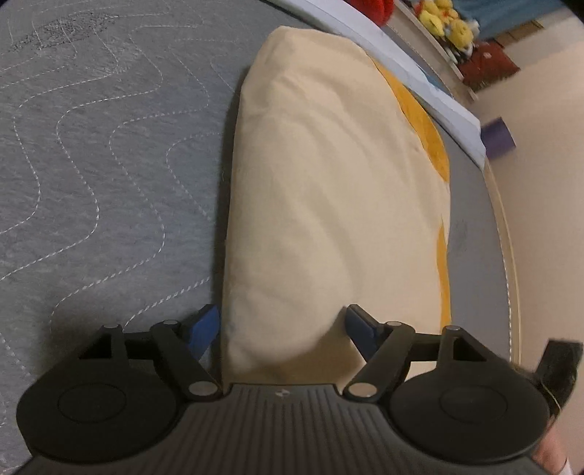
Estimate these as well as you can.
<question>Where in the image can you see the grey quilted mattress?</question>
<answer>(91, 183)</answer>
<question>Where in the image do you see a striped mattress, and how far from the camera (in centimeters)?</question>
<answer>I don't see a striped mattress.</answer>
